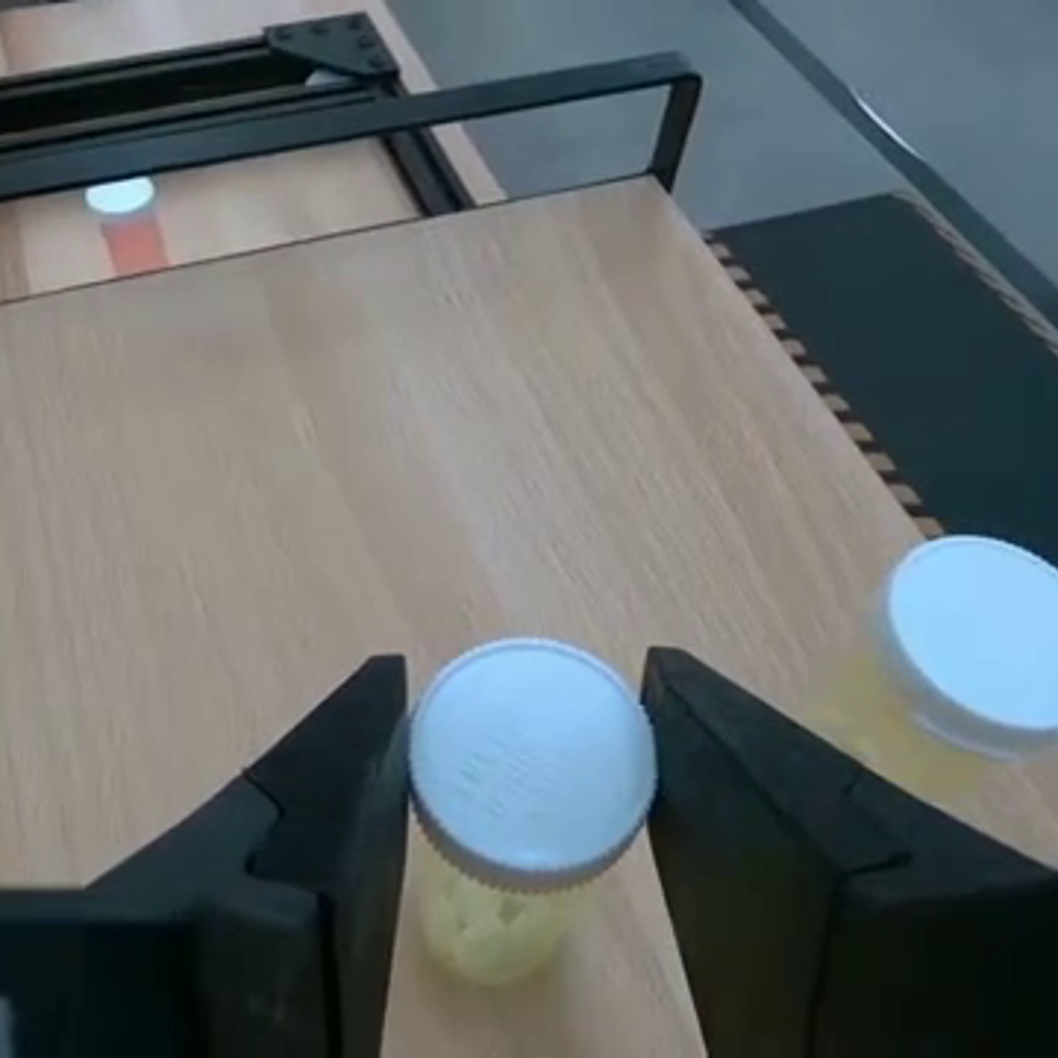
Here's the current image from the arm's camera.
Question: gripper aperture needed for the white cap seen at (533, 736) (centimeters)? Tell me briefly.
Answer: The white cap seen at (533, 736) is roughly 2.5 centimeters across.

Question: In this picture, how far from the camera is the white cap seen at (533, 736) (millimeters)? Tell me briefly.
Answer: Along the camera's viewing axis, the white cap seen at (533, 736) is 99 millimeters out.

